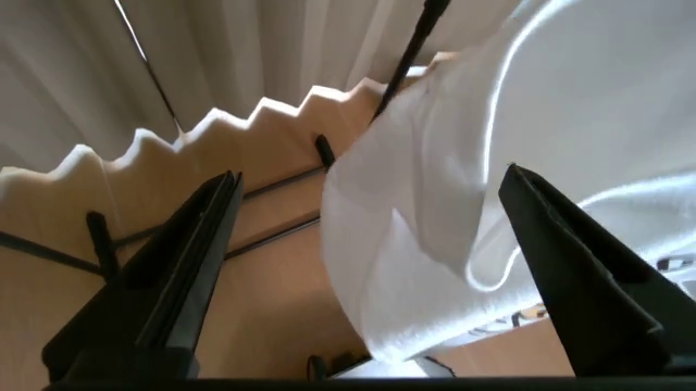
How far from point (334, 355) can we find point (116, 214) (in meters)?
0.796

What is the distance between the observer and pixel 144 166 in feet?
3.783

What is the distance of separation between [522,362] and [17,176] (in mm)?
1690

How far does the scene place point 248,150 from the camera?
1.237 meters

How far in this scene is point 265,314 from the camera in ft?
3.455

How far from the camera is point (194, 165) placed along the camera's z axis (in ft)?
3.884

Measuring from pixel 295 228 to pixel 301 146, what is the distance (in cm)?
31.0

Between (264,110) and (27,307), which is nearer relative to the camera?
(27,307)

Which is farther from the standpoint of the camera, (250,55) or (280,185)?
(280,185)

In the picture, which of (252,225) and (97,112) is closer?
(97,112)

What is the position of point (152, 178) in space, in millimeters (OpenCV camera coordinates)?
(-622, -57, 1144)

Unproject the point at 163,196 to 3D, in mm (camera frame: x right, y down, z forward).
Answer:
(-580, 0, 1132)

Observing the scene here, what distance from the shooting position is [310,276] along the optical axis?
111.9 centimetres

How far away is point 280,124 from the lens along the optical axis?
4.249ft

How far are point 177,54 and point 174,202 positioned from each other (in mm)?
482

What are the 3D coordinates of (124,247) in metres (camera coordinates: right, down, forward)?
(-0.666, 0.156, 1.064)

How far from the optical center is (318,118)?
1333mm

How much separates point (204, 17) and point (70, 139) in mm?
526

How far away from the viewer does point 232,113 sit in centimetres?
116.2

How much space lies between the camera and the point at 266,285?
108.7 cm

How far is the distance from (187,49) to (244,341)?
798 millimetres
